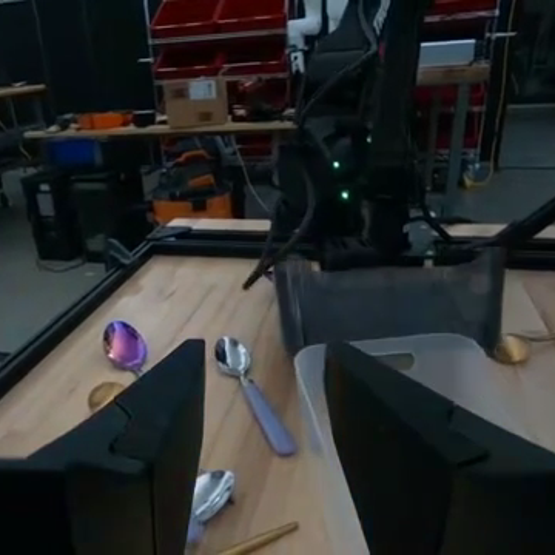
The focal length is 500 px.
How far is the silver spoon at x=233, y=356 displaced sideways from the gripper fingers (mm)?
6 mm left.
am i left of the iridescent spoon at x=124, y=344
No.
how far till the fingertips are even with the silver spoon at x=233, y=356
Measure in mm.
About 347 mm.
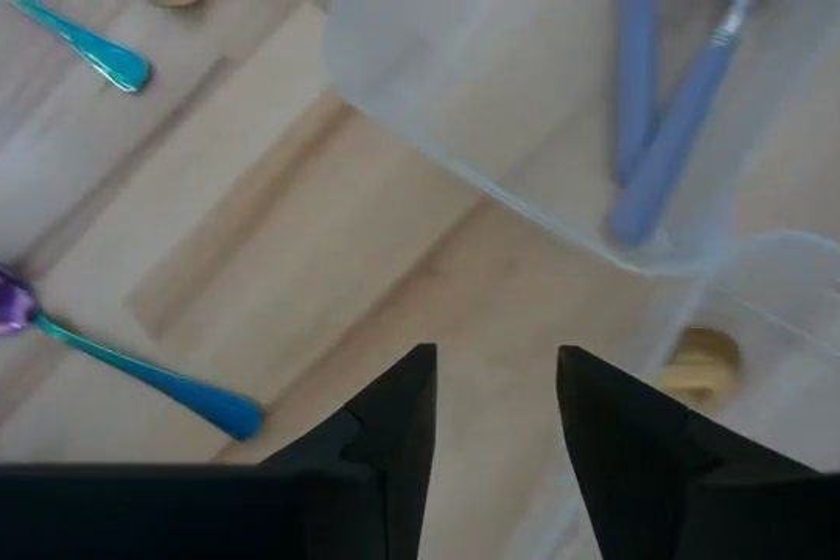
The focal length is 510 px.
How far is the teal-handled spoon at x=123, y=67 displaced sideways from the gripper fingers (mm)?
180 mm left.
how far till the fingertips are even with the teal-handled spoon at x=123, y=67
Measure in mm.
About 178 mm.
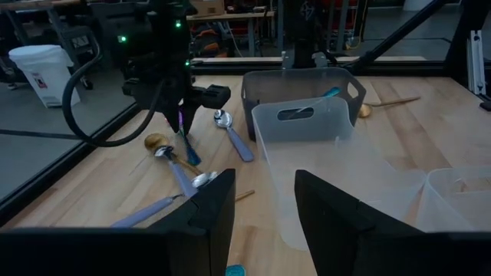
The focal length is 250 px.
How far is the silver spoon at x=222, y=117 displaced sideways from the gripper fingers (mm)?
59 mm left.
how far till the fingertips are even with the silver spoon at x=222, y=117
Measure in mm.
About 372 mm.
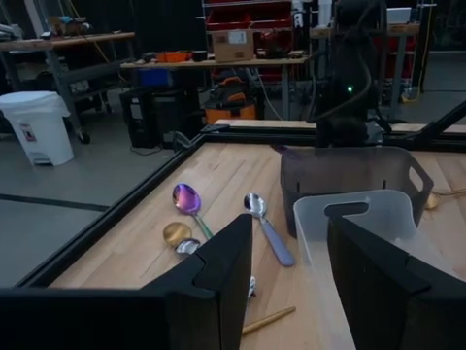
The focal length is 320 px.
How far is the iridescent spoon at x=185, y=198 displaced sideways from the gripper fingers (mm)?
143 mm left.
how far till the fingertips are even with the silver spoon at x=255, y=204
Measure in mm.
About 357 mm.
